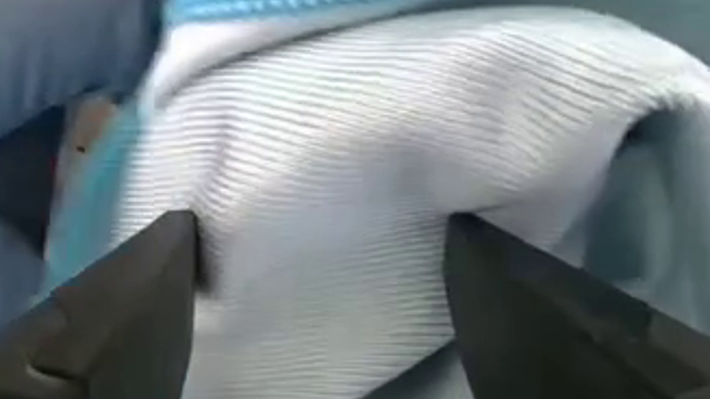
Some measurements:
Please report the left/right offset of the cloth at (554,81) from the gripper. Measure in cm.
I'd say 2.8 cm to the right.
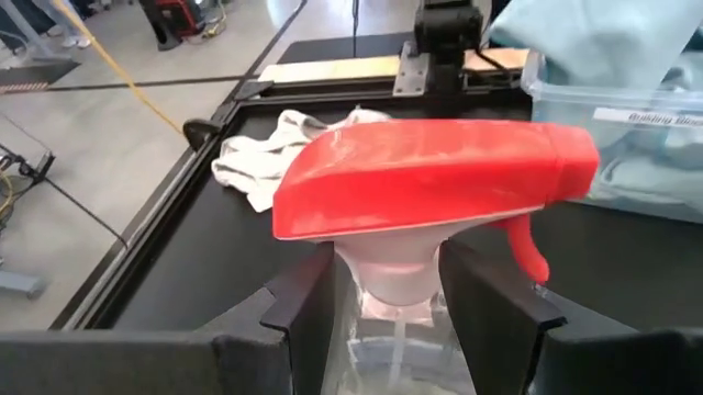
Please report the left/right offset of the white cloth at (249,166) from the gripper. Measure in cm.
I'd say 15.1 cm to the left.
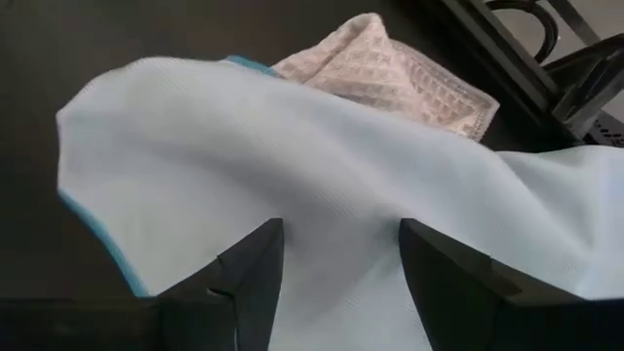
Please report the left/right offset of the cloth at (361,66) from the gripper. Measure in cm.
I'd say 1.0 cm to the right.
